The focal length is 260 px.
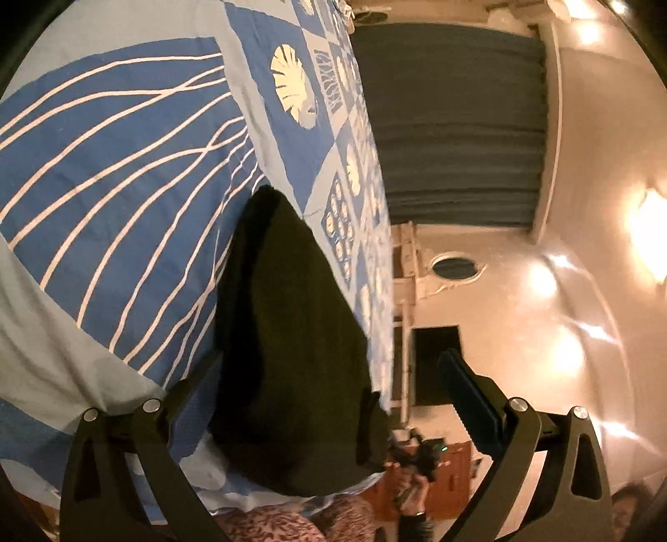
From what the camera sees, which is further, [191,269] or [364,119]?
[364,119]

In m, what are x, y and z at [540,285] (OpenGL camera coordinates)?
(2.793, -0.078, -2.658)

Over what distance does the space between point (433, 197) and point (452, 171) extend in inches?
18.87

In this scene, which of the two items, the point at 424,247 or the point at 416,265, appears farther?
the point at 424,247

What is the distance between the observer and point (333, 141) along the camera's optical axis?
414mm

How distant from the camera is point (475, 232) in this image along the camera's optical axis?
140.25 inches

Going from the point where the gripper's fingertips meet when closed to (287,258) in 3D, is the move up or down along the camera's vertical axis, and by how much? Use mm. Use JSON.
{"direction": "up", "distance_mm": 47}

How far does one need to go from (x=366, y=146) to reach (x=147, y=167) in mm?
977

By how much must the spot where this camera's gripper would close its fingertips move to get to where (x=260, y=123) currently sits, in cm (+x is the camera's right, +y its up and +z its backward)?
(-6.0, 16.0, -4.0)

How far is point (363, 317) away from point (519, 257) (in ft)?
11.965

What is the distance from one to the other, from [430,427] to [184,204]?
2.556 metres

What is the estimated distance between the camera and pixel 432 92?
7.134 ft

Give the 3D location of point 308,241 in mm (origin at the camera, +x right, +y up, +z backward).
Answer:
(-18, 25, -163)

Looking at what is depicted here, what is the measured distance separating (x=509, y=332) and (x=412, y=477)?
8.710 ft

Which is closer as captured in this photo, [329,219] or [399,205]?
[329,219]

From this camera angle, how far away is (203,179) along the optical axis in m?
0.111

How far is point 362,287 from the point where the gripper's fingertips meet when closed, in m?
0.433

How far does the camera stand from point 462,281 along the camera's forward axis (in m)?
3.018

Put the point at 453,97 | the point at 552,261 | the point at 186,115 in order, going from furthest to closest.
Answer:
the point at 552,261 > the point at 453,97 > the point at 186,115

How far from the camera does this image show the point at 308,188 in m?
0.277

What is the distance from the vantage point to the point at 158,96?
7.0cm

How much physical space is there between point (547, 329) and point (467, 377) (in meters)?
3.371

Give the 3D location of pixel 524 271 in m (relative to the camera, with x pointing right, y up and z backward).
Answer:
(2.643, 0.112, -2.861)

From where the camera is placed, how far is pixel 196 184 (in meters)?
0.106

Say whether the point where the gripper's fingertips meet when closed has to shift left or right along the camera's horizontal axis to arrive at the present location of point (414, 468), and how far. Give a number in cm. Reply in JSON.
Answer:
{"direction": "right", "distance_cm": 19.8}

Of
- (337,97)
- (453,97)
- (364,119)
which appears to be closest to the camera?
(337,97)

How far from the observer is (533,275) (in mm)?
2772
